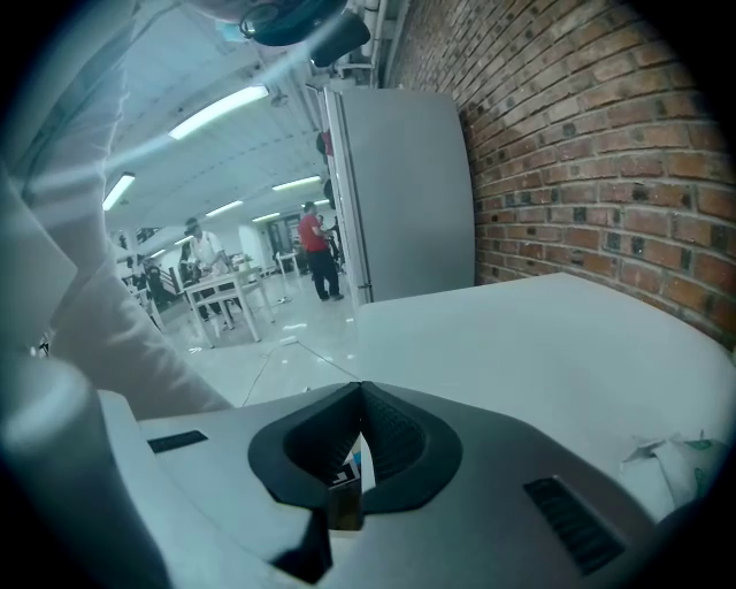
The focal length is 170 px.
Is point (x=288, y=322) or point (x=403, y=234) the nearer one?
point (x=403, y=234)
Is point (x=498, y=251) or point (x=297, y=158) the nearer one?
point (x=498, y=251)
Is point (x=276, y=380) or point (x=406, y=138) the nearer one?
point (x=406, y=138)
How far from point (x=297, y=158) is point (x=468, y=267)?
about 3.470 m
